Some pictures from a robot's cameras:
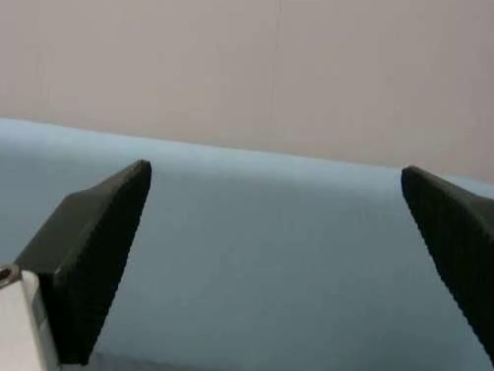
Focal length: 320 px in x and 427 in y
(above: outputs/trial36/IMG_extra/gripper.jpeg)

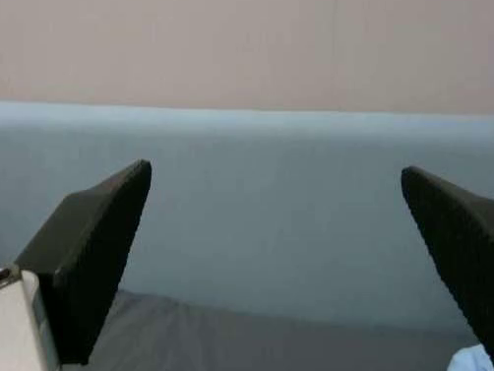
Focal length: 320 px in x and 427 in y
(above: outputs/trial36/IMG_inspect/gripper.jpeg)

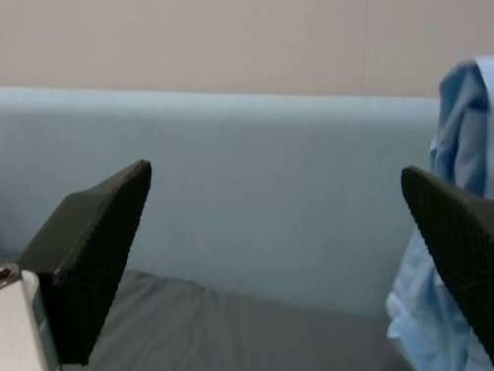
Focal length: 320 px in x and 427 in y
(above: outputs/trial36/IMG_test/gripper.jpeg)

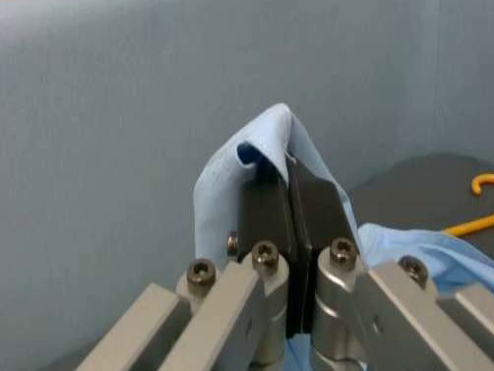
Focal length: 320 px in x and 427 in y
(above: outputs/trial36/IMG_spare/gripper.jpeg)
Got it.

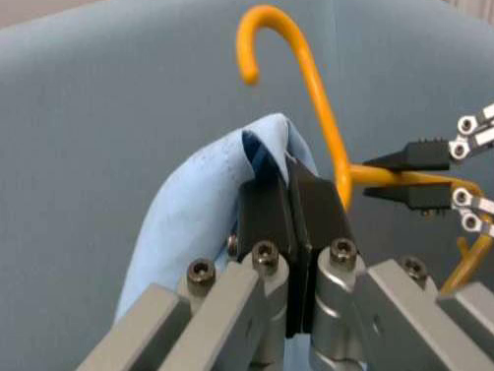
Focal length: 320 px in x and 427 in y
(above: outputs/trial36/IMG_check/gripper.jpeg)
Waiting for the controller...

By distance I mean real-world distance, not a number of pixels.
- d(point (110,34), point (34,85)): 106 millimeters
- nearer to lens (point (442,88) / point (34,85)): point (34,85)
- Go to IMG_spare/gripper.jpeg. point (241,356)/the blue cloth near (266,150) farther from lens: the blue cloth near (266,150)
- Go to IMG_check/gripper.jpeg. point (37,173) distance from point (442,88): 619 millimeters
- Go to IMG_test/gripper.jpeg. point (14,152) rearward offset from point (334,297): 106 millimeters
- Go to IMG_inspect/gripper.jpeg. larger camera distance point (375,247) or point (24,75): point (24,75)
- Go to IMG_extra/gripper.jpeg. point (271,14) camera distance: 517 millimeters
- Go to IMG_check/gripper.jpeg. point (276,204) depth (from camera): 118 millimeters
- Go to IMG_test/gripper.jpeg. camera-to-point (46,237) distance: 84 millimeters
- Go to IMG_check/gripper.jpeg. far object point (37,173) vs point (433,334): point (37,173)
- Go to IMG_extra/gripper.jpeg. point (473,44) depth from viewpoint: 499 millimeters
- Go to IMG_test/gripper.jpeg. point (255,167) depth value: 444 millimeters
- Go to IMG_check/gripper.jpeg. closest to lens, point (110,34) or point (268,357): point (268,357)
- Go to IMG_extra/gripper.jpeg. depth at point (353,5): 502 millimeters
